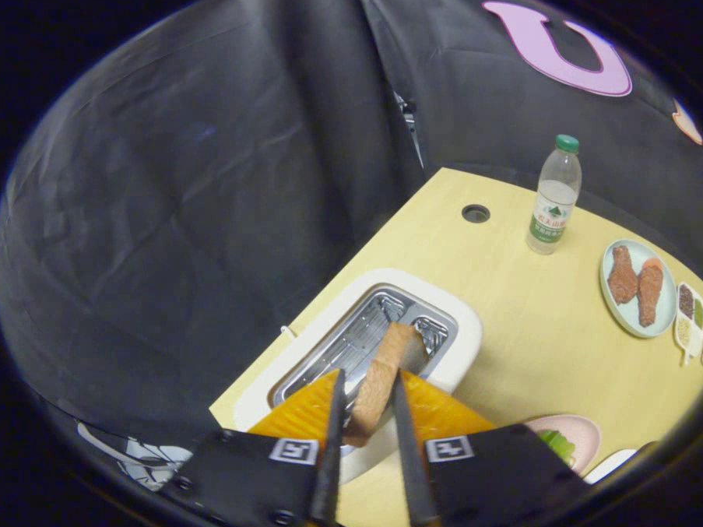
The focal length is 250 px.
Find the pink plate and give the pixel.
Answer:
(581, 430)

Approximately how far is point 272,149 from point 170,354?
1.810 feet

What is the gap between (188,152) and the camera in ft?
1.069

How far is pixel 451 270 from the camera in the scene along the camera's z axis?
0.382 m

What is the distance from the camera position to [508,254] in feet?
1.211

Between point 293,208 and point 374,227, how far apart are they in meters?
0.267

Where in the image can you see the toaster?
(367,339)

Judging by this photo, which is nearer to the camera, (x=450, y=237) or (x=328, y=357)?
(x=328, y=357)

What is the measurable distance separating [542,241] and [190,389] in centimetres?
87.1

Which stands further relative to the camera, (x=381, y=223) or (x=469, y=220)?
(x=381, y=223)

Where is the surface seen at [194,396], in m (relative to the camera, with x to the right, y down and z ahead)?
(-0.447, 0.407, 0.510)

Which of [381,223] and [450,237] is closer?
[450,237]

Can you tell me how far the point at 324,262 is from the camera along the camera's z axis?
0.616 meters

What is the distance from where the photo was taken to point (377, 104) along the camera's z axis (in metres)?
0.497

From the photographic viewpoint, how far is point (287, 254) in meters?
0.544

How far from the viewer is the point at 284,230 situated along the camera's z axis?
518 mm

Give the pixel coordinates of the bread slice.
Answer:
[381, 377]

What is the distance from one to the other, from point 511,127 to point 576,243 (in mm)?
336

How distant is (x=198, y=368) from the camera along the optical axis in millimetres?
501

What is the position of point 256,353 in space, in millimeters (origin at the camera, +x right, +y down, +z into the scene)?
(-254, 266, 599)
